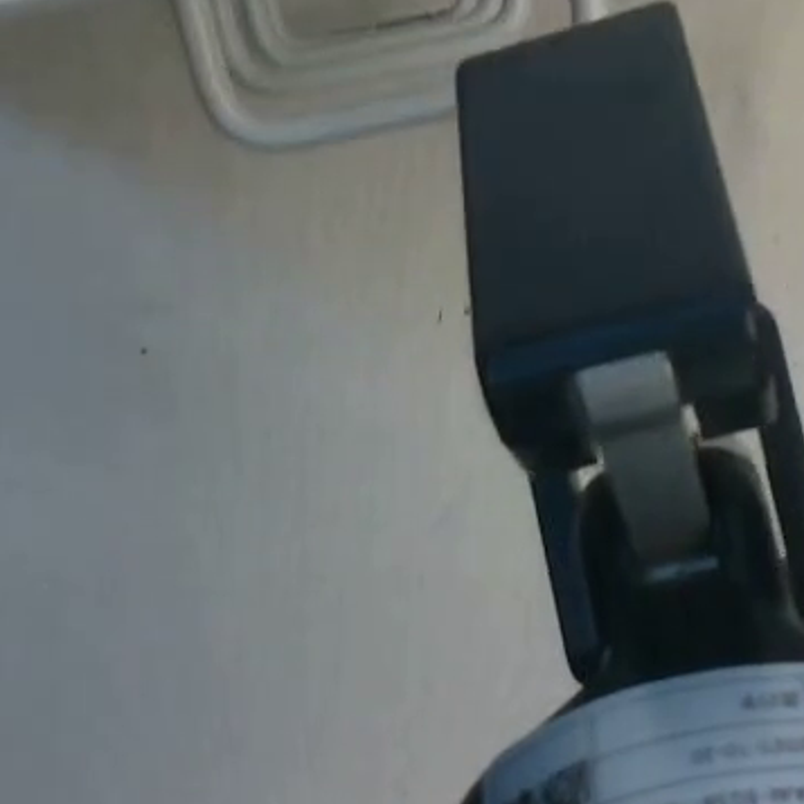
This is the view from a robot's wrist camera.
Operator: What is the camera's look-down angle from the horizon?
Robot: ~74 degrees
